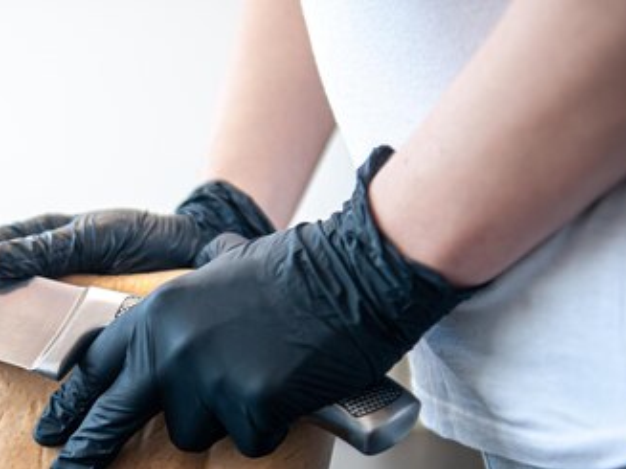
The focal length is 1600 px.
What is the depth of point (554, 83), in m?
0.51
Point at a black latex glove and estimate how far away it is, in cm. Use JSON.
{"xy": [245, 343], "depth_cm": 58.9}
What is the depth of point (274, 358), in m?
0.58
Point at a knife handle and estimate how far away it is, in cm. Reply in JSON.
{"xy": [339, 418], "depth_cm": 59.3}
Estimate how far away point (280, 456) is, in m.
0.61
